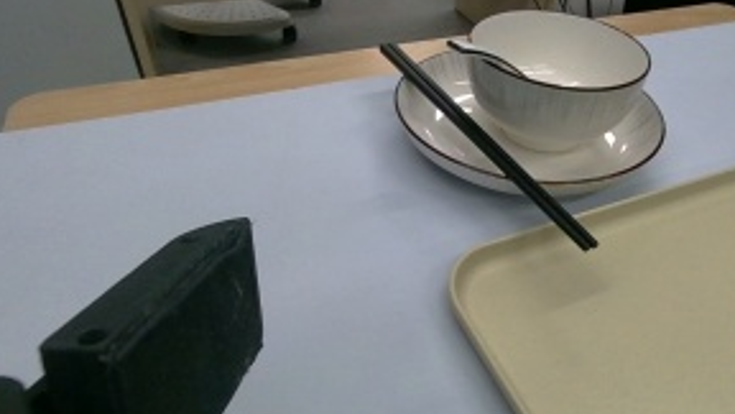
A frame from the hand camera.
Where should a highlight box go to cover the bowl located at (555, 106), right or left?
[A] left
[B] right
B
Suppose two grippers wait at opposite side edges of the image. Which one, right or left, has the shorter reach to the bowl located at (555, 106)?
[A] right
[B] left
A
